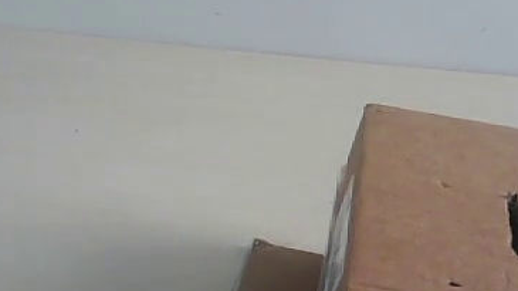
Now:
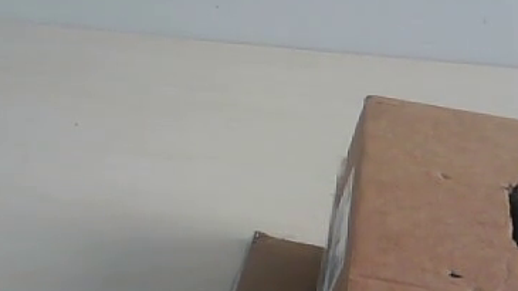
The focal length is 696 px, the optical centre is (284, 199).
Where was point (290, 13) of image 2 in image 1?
[290, 21]
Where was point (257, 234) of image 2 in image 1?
[257, 242]
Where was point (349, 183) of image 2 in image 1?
[349, 191]
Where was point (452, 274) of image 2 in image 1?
[451, 283]
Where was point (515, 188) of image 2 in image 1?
[515, 196]
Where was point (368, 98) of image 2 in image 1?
[368, 106]
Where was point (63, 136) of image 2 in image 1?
[63, 143]
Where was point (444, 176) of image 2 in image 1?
[444, 185]
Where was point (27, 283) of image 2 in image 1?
[27, 289]
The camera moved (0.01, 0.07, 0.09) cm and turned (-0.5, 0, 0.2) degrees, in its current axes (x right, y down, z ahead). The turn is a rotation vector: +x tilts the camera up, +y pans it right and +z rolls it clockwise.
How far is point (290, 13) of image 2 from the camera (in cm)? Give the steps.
In image 1: (290, 21)
Lens distortion: small
Corrected for the turn = (290, 21) rotated by (0.5, 0, -0.2) degrees = (289, 14)
Disparity in x = 289 - 290 = -1 px, too small to triangulate
Estimated depth ≈ 66.0 cm
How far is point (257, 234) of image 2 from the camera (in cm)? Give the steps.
In image 1: (257, 242)
Lens distortion: small
Corrected for the turn = (257, 242) rotated by (0.5, 0, -0.2) degrees = (257, 236)
Disparity in y = 236 - 234 = 2 px, too small to triangulate
Estimated depth ≈ 43.3 cm
